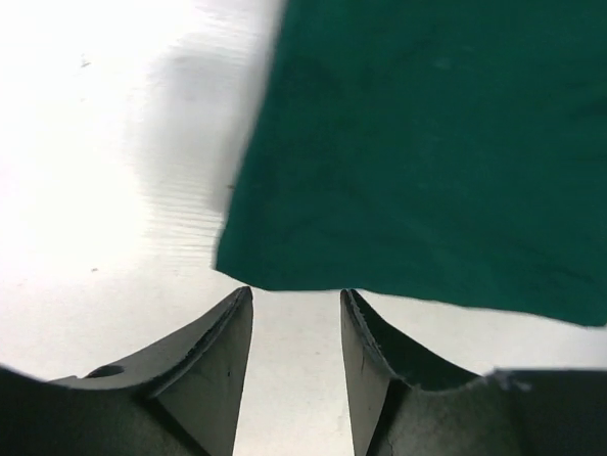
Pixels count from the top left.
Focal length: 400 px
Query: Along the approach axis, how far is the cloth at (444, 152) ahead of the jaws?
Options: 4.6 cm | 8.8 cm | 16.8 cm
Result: 16.8 cm
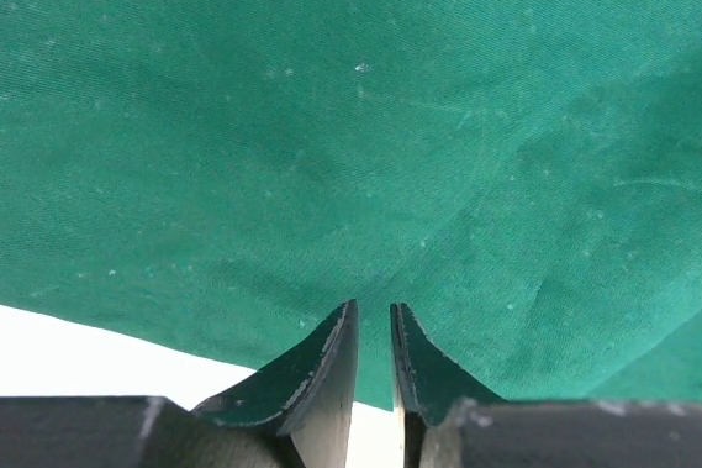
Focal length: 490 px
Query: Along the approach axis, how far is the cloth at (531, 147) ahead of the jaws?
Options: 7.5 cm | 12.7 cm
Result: 7.5 cm
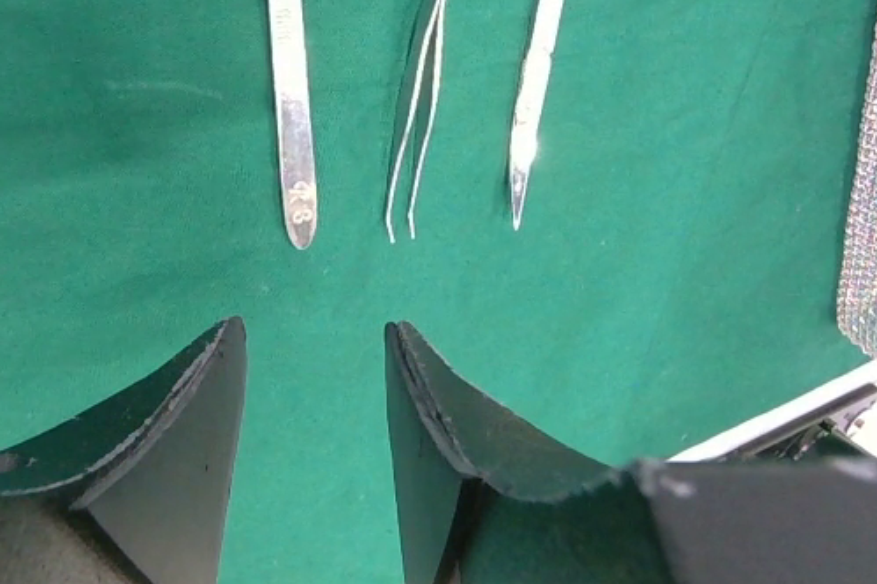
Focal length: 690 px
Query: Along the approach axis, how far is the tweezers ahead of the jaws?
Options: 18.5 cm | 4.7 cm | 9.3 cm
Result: 9.3 cm
